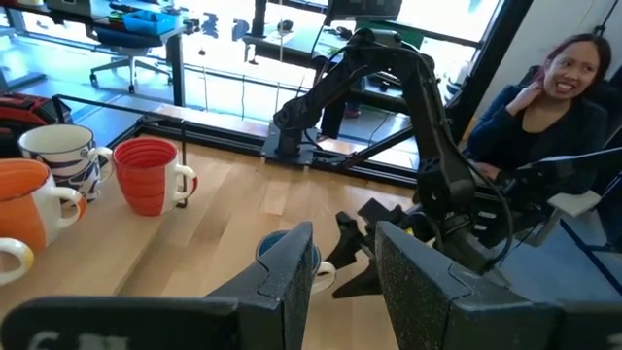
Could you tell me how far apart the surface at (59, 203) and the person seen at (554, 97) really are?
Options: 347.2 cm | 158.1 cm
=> 158.1 cm
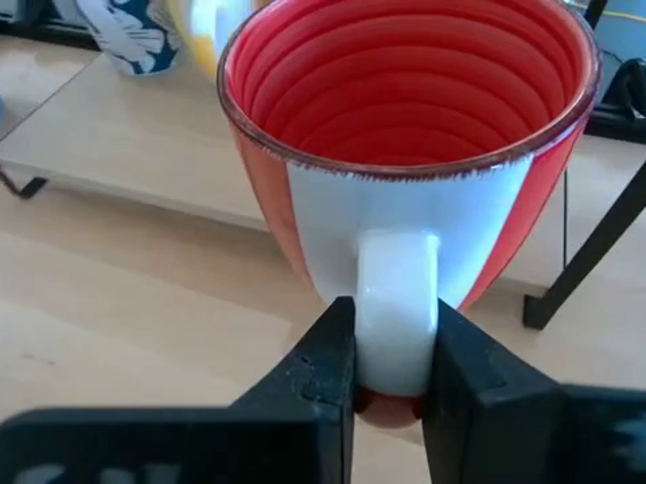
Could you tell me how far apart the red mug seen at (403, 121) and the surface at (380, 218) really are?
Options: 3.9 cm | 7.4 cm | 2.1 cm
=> 7.4 cm
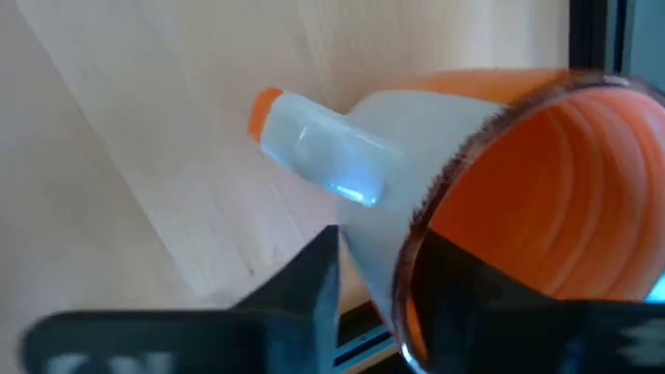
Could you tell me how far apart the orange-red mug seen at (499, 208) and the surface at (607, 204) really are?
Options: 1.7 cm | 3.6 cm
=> 3.6 cm
